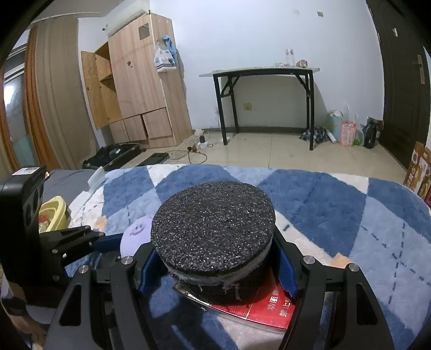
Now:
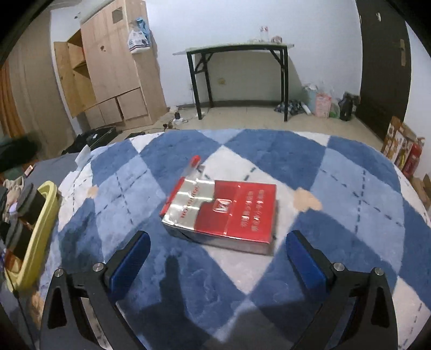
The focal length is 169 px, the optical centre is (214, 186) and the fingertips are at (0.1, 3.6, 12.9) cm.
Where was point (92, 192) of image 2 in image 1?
[101, 223]
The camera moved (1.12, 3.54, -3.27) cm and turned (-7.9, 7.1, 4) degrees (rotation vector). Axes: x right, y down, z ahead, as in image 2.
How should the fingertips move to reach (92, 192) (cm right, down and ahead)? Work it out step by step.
In image 1: (101, 223)
Lens distortion: too large to triangulate
Depth by eye ≈ 23.5 cm
Right of the camera ≈ -20.9 cm
Down from the camera ≈ 1.0 cm
Offset = (right, down, depth) - fingertips = (-20.9, 1.0, 23.5) - (0.1, 3.6, 12.9) = (-21.0, -2.6, 10.6) cm
Would closing now pinch that exact spot? no
